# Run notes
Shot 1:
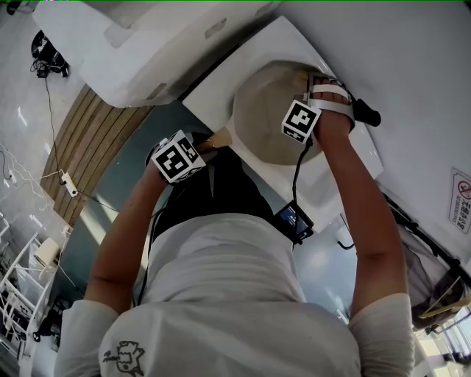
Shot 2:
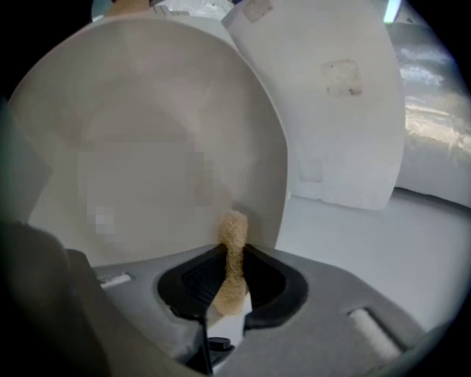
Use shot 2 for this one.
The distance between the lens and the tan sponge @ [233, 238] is 10cm.
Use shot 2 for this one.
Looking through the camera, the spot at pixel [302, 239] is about 20cm away.
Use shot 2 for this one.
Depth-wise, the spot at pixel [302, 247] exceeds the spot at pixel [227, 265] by 9cm.
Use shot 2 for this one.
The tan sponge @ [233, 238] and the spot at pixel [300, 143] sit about 24cm from each other.
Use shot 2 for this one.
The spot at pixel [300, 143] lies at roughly 22cm from the camera.
